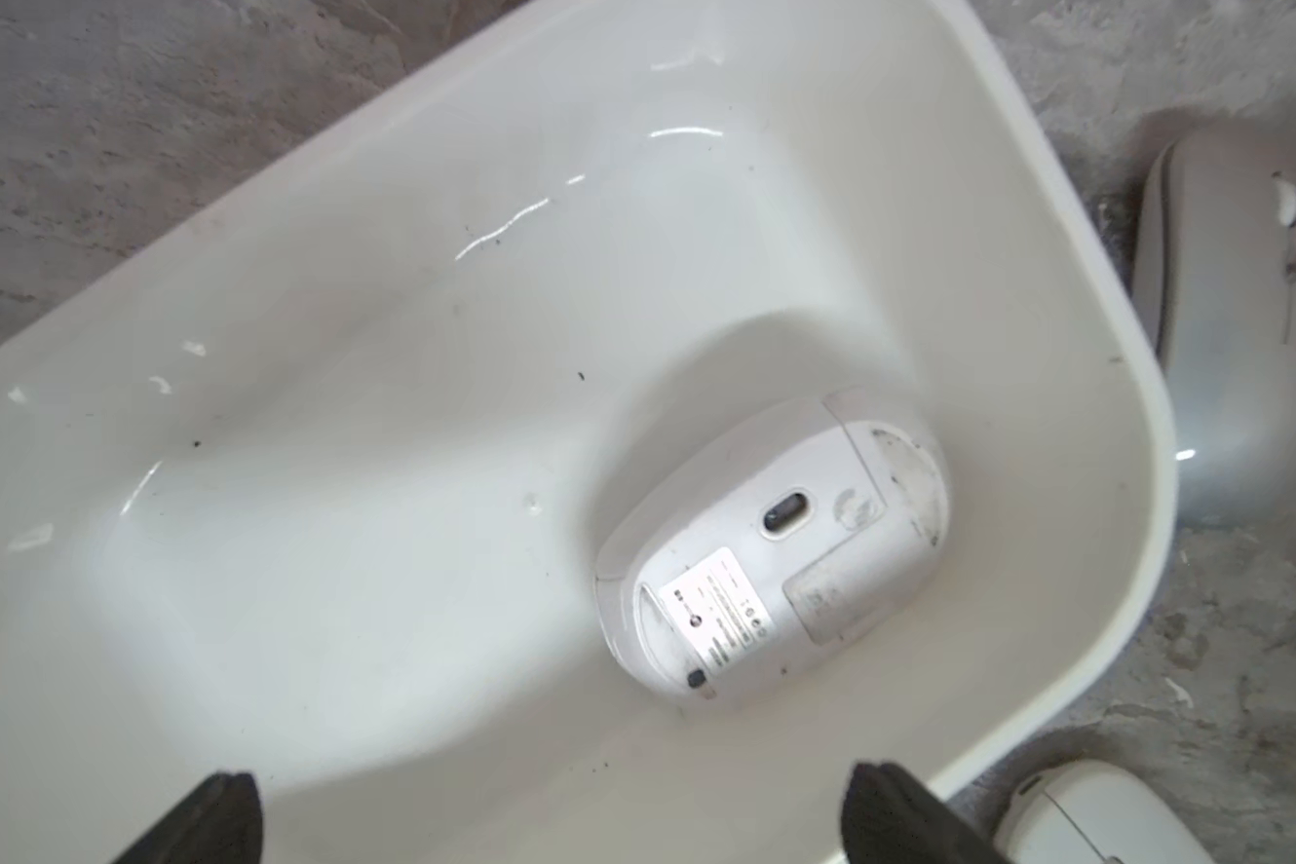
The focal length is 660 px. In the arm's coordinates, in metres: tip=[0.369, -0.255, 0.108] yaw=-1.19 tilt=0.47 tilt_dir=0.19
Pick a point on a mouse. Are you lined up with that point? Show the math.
Mouse: at (1241, 242)
Where the gripper would land: (522, 609)
Offset right in the picture ≈ 0.196 m
Offset up in the picture ≈ 0.094 m
Picture right, in the arm's axes = (cos(yaw), sin(yaw)) = (cos(-1.19), sin(-1.19)) = (0.372, -0.928)
Picture up, in the arm's axes = (-sin(yaw), cos(yaw)) = (0.928, 0.372)
Move = offset right * picture right + offset up * picture up = 0.196 * (0.372, -0.928) + 0.094 * (0.928, 0.372) = (0.160, -0.147) m
Target = tip + move = (0.369, -0.255) + (0.160, -0.147) = (0.529, -0.402) m
Distance to move = sqrt(0.160^2 + (-0.147)^2) = 0.217 m
Lined up (within 0.02 m)? 0.217 >= 0.02, so no
